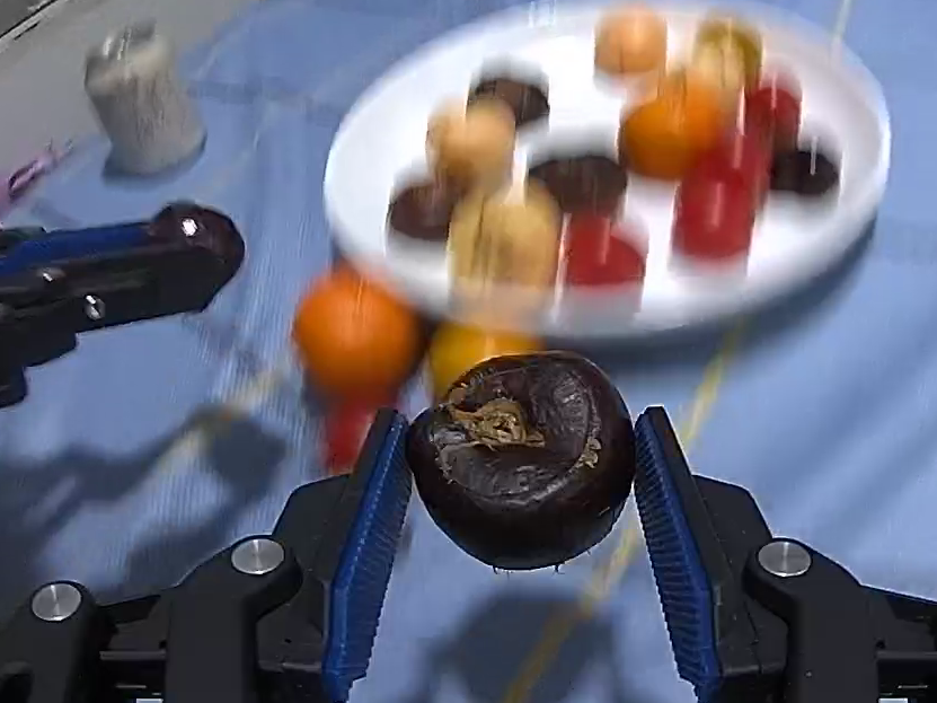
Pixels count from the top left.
estimated width of the wrinkled dark fruit @ (522, 457): 1.5 inches.
farther object (the white plate @ (379, 151) | the wrinkled dark fruit @ (522, 457)): The white plate.
Distance (the white plate @ (379, 151), the wrinkled dark fruit @ (522, 457)): 9.9 inches.
